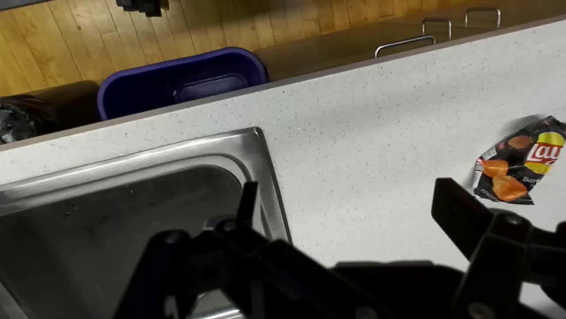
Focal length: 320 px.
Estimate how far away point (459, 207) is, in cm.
13.6
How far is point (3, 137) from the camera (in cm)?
75.1
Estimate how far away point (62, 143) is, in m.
0.388
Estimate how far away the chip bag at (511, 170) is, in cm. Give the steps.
Physical span ≈ 12.8 cm
Edges: (495, 201), (538, 121)
Span in pixels = √((538 − 495)² + (201 − 121)²) = 91 px
Depth = focal length × physical span ÷ span in pixels = 320 × 12.8 ÷ 91 = 45.0 cm
